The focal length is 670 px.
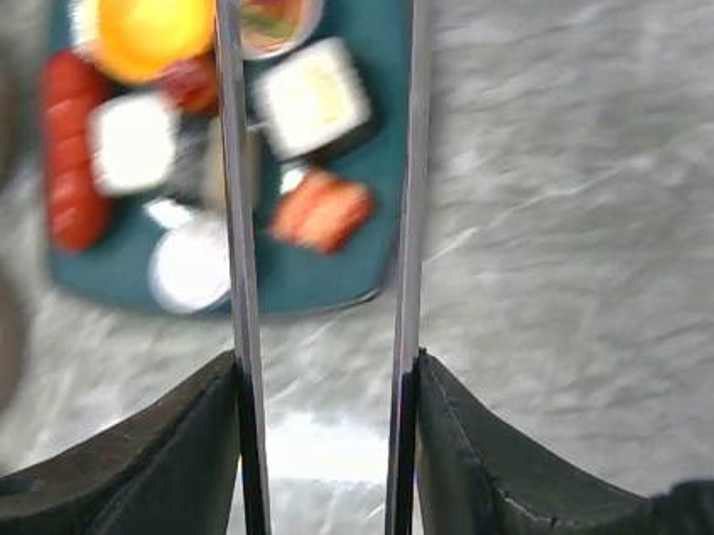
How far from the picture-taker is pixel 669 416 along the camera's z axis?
0.868 feet

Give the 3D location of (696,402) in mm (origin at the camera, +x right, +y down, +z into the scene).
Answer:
(135, 54, 262)

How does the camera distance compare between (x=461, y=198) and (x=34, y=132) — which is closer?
(x=461, y=198)

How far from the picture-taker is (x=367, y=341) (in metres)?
0.298

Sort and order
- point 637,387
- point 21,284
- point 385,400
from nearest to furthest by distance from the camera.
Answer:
point 637,387 < point 385,400 < point 21,284

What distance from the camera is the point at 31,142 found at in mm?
350

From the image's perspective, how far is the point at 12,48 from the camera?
13.99 inches

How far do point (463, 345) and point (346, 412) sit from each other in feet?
0.201

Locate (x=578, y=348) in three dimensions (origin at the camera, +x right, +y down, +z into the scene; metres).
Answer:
(0.092, 0.034, 0.275)

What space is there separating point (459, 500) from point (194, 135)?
0.235 m

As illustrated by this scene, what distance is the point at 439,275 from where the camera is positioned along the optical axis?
0.955ft

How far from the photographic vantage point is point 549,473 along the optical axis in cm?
8.0

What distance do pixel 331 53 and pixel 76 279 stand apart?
160mm

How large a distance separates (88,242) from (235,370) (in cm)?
20.3

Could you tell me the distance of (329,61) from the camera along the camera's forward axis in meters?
0.269

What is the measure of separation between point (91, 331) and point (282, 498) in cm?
12.9

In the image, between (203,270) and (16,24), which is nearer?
(203,270)

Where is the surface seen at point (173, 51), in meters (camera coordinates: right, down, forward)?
(-0.079, -0.093, 0.286)

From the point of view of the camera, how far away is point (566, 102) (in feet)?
0.917

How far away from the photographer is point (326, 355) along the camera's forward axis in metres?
0.303

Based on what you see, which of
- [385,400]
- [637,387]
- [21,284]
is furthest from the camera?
[21,284]

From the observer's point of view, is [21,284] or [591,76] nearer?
[591,76]

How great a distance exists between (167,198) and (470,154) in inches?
5.19
